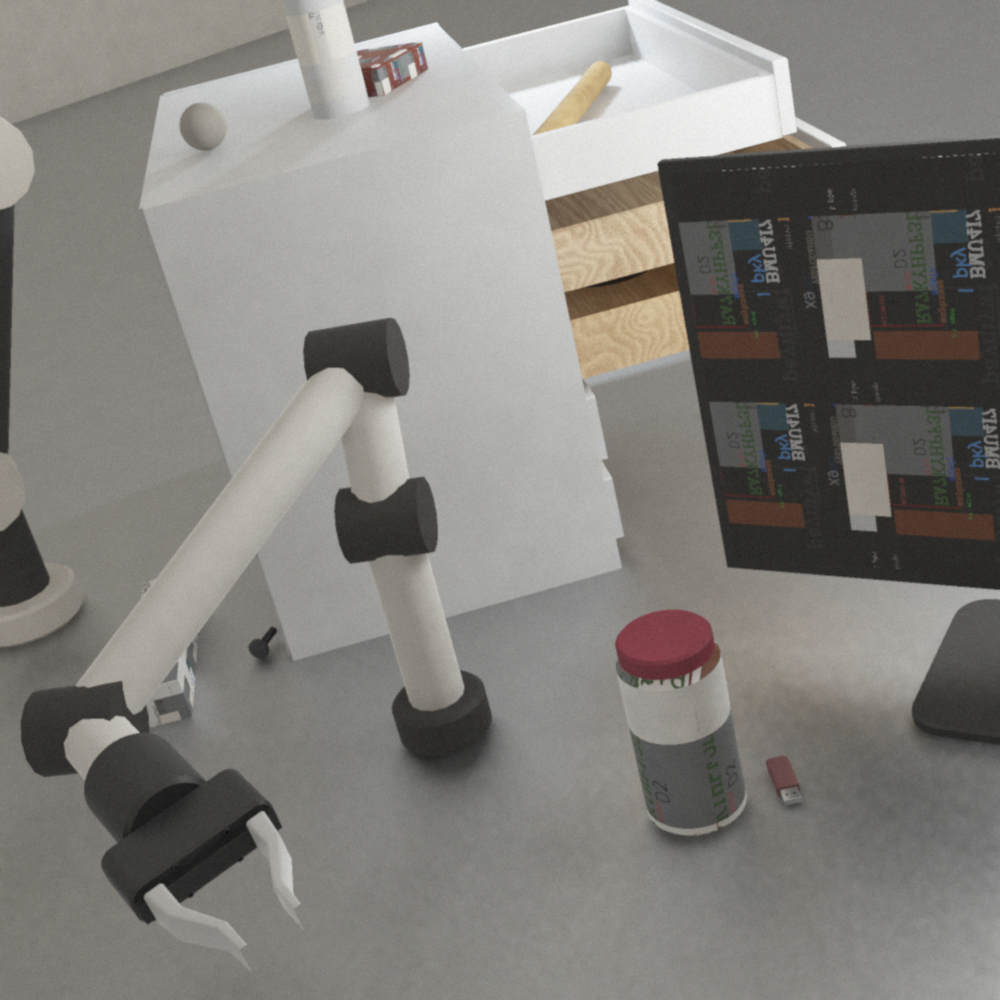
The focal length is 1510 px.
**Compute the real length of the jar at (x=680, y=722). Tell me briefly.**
The length of the jar at (x=680, y=722) is about 15.6 centimetres.

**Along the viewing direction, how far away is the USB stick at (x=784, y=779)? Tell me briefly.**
Measured from the camera, the USB stick at (x=784, y=779) is 104.9 centimetres away.

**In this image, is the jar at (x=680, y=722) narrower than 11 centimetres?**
yep

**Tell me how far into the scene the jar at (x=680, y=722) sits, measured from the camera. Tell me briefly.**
The jar at (x=680, y=722) sits 98.1 centimetres from the camera.

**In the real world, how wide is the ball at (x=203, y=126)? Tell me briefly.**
The ball at (x=203, y=126) measures 4.0 centimetres across.

